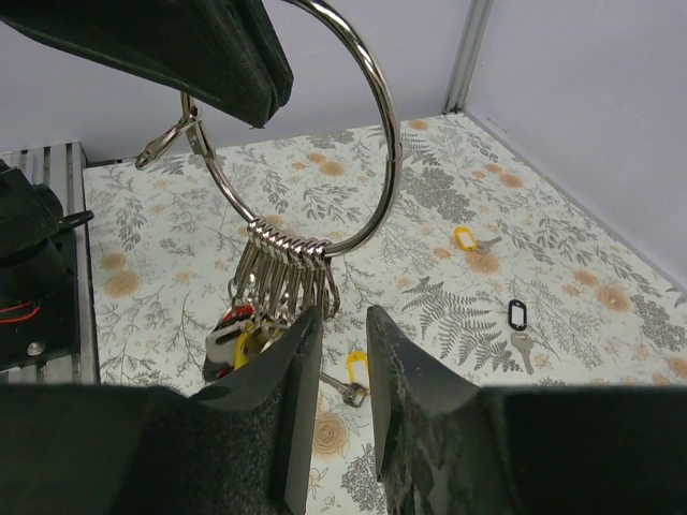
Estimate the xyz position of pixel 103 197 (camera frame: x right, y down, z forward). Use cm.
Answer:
(-33.9, -9.0, 58.0)

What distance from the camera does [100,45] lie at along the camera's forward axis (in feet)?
0.396

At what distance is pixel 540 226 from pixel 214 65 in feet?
2.000

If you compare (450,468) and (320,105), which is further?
(320,105)

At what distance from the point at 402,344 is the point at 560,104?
2.432ft

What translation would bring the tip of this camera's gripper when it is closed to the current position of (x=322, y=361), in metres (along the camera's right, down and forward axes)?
(-0.025, 0.084, 0.289)

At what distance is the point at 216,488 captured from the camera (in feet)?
0.130

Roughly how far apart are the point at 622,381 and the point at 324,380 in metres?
0.326

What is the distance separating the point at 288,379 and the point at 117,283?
46.9cm

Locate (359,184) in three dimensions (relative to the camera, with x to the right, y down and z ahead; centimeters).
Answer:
(1.8, -12.3, 66.1)

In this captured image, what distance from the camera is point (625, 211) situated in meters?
0.644

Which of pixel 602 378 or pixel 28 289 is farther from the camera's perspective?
pixel 602 378

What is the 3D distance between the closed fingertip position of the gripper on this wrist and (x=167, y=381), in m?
0.324

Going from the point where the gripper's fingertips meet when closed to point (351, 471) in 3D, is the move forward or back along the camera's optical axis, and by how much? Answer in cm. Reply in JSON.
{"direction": "forward", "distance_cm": 21.5}

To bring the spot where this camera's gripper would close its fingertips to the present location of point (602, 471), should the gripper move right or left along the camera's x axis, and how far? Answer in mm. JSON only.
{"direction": "right", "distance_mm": 19}

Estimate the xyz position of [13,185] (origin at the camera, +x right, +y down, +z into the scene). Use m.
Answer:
(-0.288, -0.067, 0.358)

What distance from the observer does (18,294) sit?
42.7 cm

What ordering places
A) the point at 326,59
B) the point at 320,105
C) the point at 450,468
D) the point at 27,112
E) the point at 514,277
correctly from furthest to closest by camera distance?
the point at 320,105 → the point at 326,59 → the point at 27,112 → the point at 514,277 → the point at 450,468

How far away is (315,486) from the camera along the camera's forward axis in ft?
1.160

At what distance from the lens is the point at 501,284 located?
0.539 m

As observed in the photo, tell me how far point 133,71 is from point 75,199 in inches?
21.56

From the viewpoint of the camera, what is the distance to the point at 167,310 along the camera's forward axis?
18.20 inches

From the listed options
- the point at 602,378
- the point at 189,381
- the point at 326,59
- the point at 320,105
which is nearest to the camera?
the point at 189,381

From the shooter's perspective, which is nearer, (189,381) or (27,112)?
(189,381)

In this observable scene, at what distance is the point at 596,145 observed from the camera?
659mm

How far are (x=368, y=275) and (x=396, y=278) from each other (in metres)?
0.035

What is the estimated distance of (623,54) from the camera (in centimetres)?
58.8
